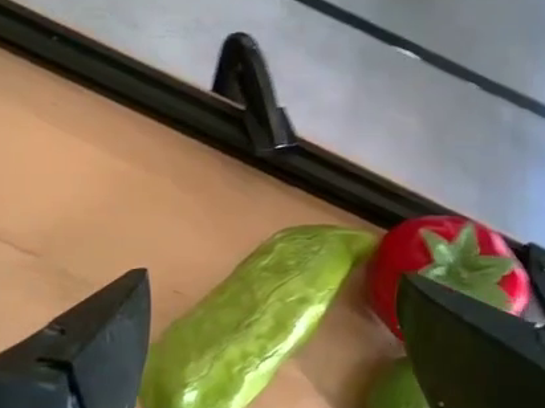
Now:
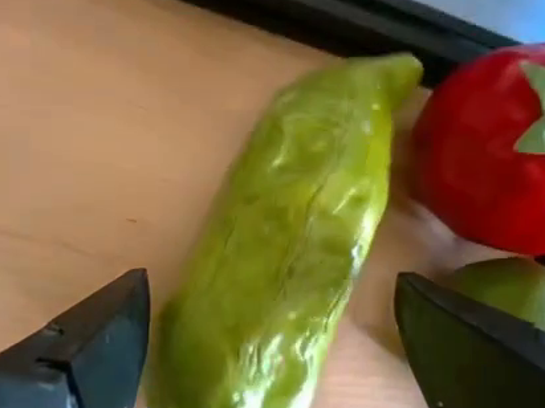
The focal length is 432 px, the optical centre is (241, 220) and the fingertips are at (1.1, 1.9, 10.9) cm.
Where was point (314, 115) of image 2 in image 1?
[294, 247]
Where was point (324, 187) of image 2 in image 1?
[284, 285]
